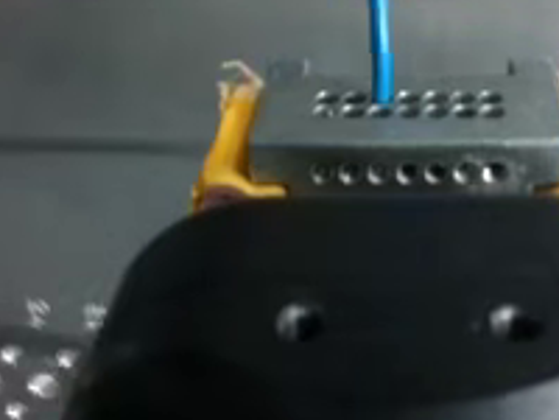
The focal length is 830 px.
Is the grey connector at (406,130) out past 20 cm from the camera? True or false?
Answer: False
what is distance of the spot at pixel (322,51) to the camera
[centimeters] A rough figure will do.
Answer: Maybe 23 cm.
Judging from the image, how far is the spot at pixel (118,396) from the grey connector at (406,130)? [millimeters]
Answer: Roughly 55 mm.
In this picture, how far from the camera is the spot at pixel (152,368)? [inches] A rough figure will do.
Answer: I'd estimate 3 in.
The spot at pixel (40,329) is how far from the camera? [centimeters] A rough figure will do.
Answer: Somewhere near 28 cm.
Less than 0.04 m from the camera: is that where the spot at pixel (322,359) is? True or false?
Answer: False
